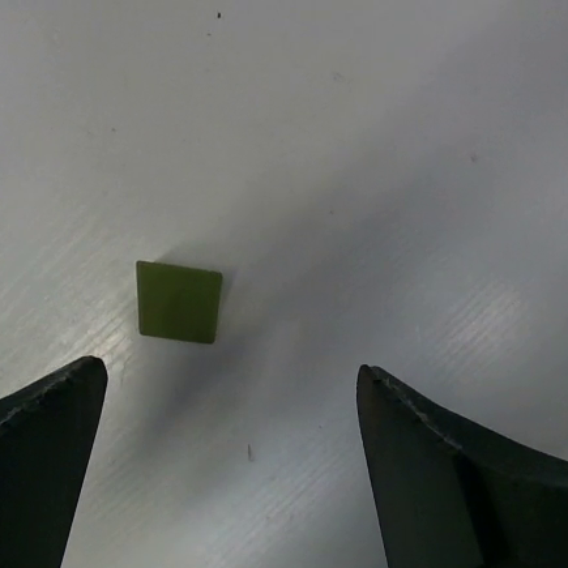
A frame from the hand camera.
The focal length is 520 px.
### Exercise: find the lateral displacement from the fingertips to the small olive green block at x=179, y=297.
It comes to 1.8 cm left.

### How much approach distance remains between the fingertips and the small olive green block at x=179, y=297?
Roughly 3.9 cm.

